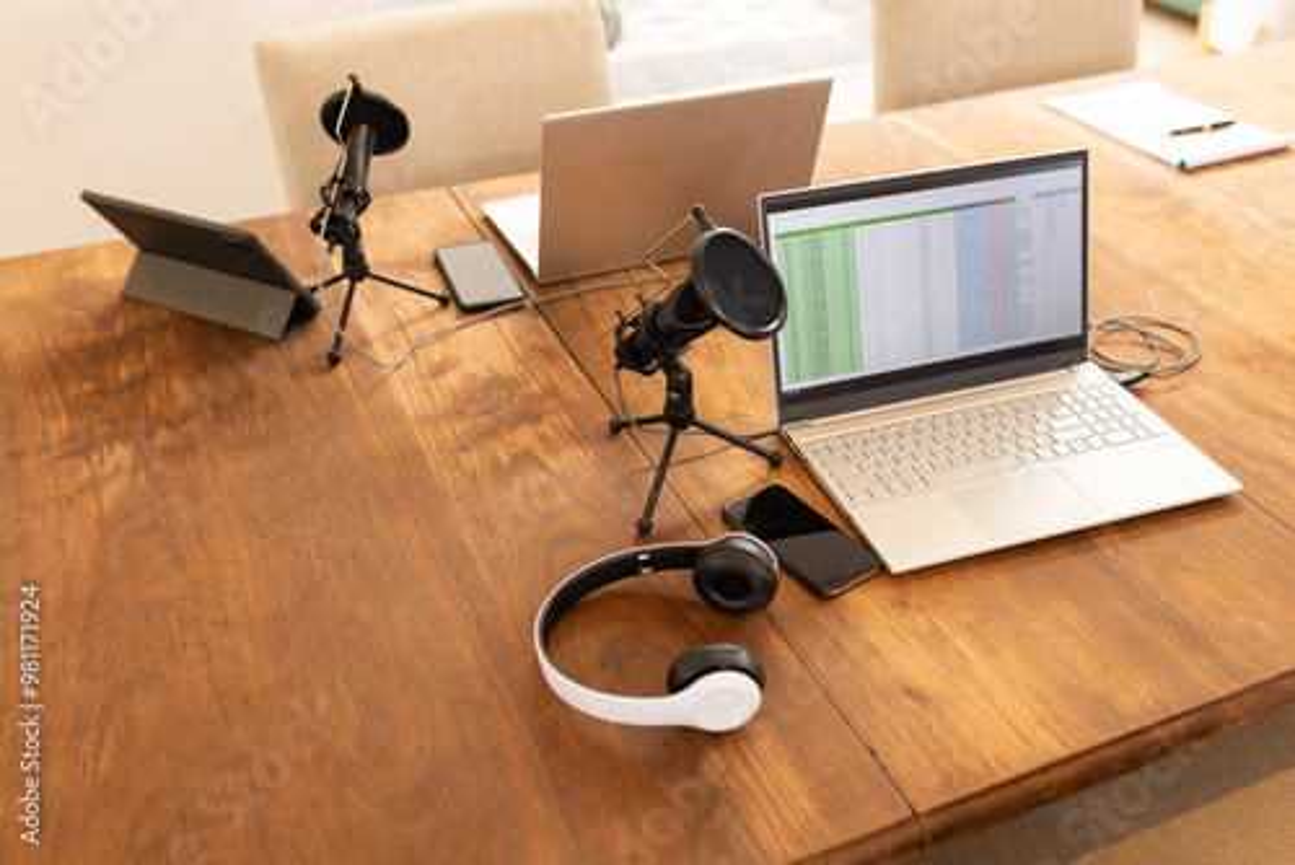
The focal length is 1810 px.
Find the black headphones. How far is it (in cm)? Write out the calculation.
Location: (695, 672)
Edge pixels: (555, 692), (775, 589)
Apparent size = √((775 - 555)² + (692 - 589)²) = 243 px
Real size ≈ 17.4 cm
Distance from the camera = focal length × real size / apparent size = 1810 × 17.4 / 243 = 129.6 cm
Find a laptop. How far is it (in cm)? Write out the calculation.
Location: (962, 363)
Edge pixels: (822, 187), (1091, 524)
Apparent size = √((1091 - 822)² + (524 - 187)²) = 431 px
Real size ≈ 36.9 cm
Distance from the camera = focal length × real size / apparent size = 1810 × 36.9 / 431 = 155.0 cm
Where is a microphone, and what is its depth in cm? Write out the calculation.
Location: (361, 146)
Edge pixels: (335, 242), (369, 91)
Apparent size = √((369 - 335)² + (242 - 91)²) = 155 px
Real size ≈ 14.7 cm
Distance from the camera = focal length × real size / apparent size = 1810 × 14.7 / 155 = 171.7 cm
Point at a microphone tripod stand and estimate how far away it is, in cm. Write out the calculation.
Location: (679, 423)
Edge pixels: (648, 532), (682, 361)
Apparent size = √((682 - 648)² + (532 - 361)²) = 174 px
Real size ≈ 14.5 cm
Distance from the camera = focal length × real size / apparent size = 1810 × 14.5 / 174 = 150.8 cm
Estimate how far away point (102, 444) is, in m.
1.612
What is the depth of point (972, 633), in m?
1.374
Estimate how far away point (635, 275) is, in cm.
184.2
